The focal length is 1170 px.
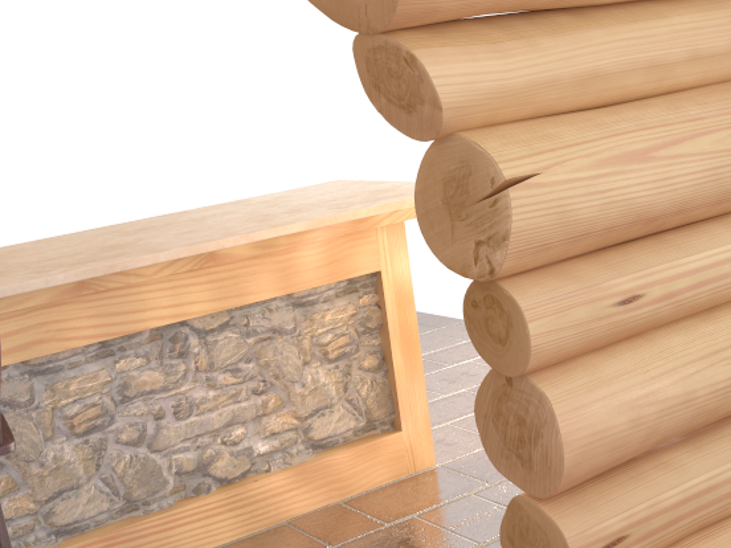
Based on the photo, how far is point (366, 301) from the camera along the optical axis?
17.2 feet

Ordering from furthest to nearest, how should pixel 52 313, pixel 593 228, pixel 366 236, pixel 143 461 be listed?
pixel 366 236 → pixel 143 461 → pixel 52 313 → pixel 593 228

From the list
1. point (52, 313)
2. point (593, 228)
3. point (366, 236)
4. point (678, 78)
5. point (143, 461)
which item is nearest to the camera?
point (593, 228)

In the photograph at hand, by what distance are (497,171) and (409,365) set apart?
2.11 meters

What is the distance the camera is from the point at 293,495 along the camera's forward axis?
5057 mm

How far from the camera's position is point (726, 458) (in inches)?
159

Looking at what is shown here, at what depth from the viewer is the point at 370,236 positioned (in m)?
5.17

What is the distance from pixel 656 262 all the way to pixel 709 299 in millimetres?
283

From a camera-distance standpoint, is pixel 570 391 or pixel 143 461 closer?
pixel 570 391

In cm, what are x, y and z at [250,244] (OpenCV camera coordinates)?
(-47, -12, 479)

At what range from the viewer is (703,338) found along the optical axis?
394cm

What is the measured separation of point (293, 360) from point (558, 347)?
1.73 meters

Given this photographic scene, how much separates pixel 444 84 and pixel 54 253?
7.14 feet

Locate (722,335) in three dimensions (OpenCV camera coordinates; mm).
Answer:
(1189, 202, 3977)

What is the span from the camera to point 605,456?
3687 mm

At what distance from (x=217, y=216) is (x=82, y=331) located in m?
1.10

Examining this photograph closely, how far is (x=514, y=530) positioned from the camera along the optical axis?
3.84m

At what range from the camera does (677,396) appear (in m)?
3.81

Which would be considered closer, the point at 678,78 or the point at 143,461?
the point at 678,78

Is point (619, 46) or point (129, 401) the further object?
point (129, 401)

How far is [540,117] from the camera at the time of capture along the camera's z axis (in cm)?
369

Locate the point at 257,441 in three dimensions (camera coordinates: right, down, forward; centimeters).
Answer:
(-46, 71, 503)

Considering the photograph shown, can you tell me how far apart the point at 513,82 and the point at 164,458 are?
7.36 ft
